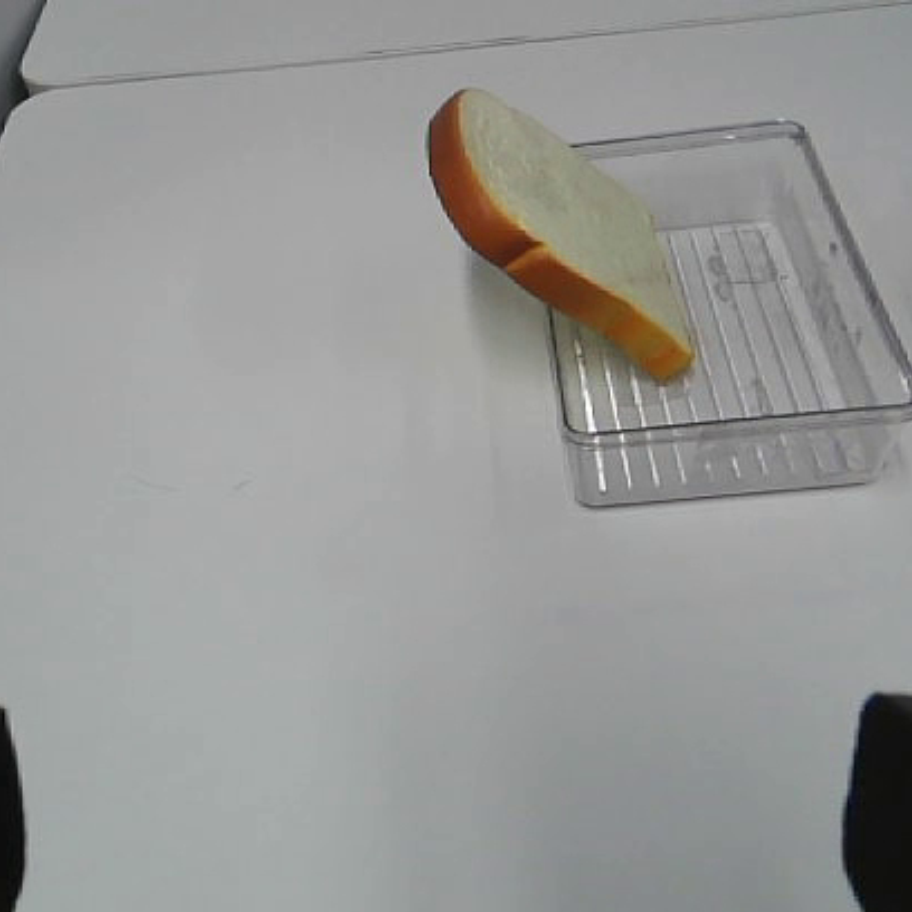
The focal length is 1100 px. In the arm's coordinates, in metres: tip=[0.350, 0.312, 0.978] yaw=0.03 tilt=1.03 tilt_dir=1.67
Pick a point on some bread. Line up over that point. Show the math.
Bread: at (533, 206)
Going straight down, the gripper lands: below the picture
Gap right in the picture ≈ 0.026 m
Gap up in the picture ≈ 0.310 m
Picture right, in the arm's axes = (cos(yaw), sin(yaw)) = (cos(0.03), sin(0.03)) = (1.000, 0.030)
Picture up, in the arm's axes = (-sin(yaw), cos(yaw)) = (-0.030, 1.000)
Move = gap right × picture right + gap up × picture up = 0.026 × (1.000, 0.030) + 0.310 × (-0.030, 1.000) = (0.017, 0.311) m
New position = tip + move = (0.350, 0.312) + (0.017, 0.311) = (0.367, 0.623) m
Length of the move = √(0.017² + 0.311²) = 0.311 m
Lined up before the move (within 0.02 m)? 0.311 ≥ 0.02, so no
